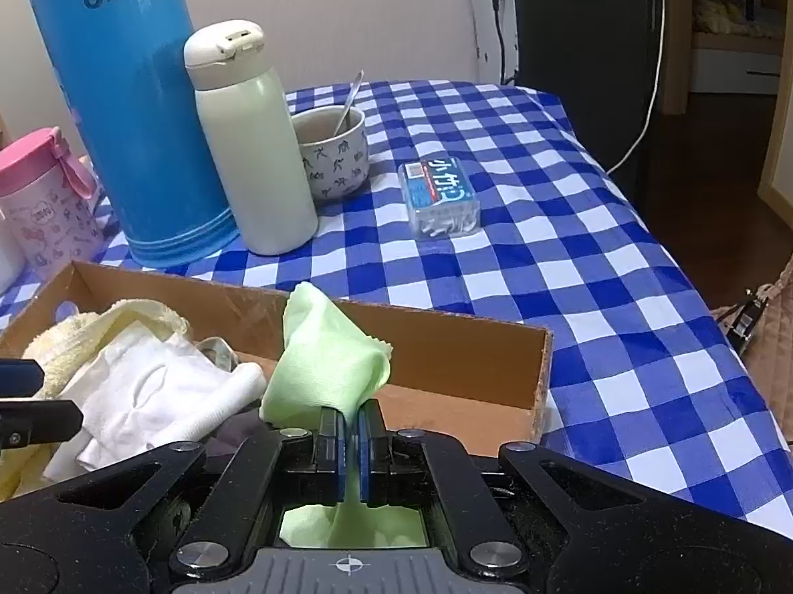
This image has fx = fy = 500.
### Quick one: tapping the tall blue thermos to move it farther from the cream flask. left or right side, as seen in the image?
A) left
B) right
B

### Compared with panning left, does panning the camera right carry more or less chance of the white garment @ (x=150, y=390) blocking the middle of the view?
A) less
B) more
A

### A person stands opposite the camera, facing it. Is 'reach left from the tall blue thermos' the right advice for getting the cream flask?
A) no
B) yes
B

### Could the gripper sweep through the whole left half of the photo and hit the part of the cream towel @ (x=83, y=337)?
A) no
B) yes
B

